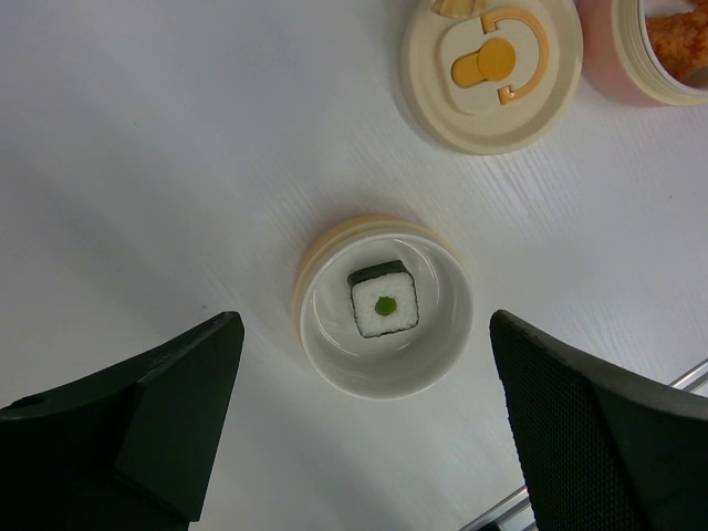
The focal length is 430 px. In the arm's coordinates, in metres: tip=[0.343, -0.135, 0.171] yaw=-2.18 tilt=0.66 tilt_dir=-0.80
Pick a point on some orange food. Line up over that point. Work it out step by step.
Orange food: at (677, 35)
Spot straight below the gripper: (337, 259)
Offset right in the picture ~ 0.206 m
Offset up in the picture ~ 0.128 m
Picture right, in the arm's axes = (cos(yaw), sin(yaw)) = (cos(-2.18), sin(-2.18)) = (-0.572, -0.820)
Picture up, in the arm's axes = (-sin(yaw), cos(yaw)) = (0.820, -0.572)
Move = offset right * picture right + offset up * picture up = 0.206 * (-0.572, -0.820) + 0.128 * (0.820, -0.572) = (-0.013, -0.242) m
Target = tip + move = (0.343, -0.135) + (-0.013, -0.242) = (0.330, -0.377) m
Length of the move = sqrt((-0.013)**2 + (-0.242)**2) = 0.242 m
Lined up before the move (within 0.02 m)? 0.242 >= 0.02, so no
